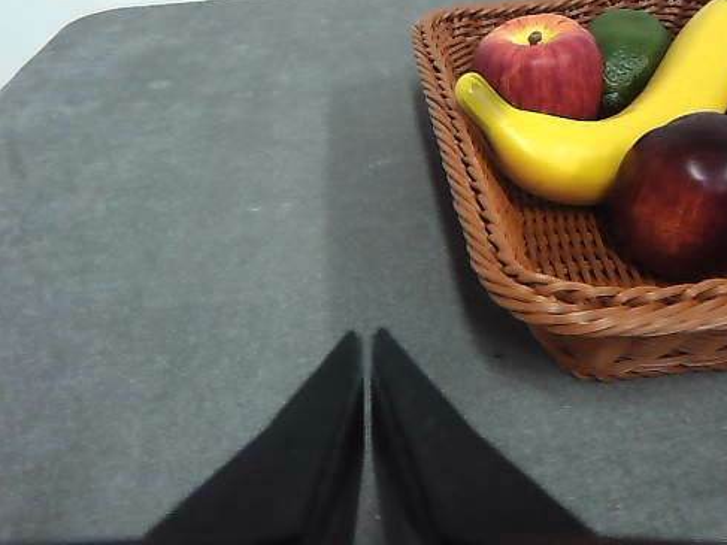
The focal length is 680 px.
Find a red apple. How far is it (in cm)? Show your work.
Position in the image: (541, 60)
Endpoints: (476, 48), (602, 73)
Span in the image = √((602 - 476)² + (73 - 48)²) = 128 px
Real span ≈ 6.6 cm
Distance from the camera = focal length × real span / span in the image = 680 × 6.6 / 128 = 35.1 cm
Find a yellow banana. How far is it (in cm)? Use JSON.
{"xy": [563, 160], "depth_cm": 30.4}
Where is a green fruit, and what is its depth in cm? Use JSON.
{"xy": [633, 41], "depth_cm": 38.5}
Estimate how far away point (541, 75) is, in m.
0.34
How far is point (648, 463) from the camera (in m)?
0.23
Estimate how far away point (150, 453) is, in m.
0.25
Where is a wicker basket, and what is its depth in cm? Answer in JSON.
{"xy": [611, 321], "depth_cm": 20.5}
